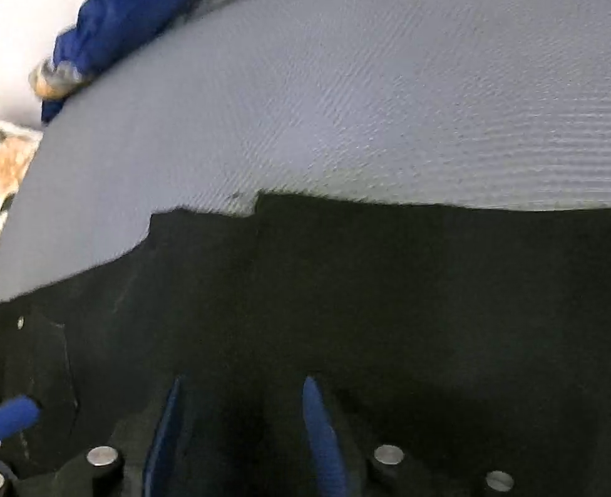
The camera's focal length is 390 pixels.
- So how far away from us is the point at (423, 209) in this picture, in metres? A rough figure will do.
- Measured from the camera, the point at (423, 209) is 0.16 metres away.
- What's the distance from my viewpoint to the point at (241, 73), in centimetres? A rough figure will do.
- The point at (241, 73) is at a depth of 29 centimetres.
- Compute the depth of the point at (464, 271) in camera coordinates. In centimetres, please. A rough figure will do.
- The camera sees the point at (464, 271) at a depth of 14 centimetres.
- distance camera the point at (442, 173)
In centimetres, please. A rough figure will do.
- The distance between the lens and the point at (442, 173) is 17 centimetres.
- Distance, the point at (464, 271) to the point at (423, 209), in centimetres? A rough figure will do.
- Taking depth into account, the point at (464, 271) and the point at (423, 209) are 3 centimetres apart.
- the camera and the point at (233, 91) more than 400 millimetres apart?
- No.
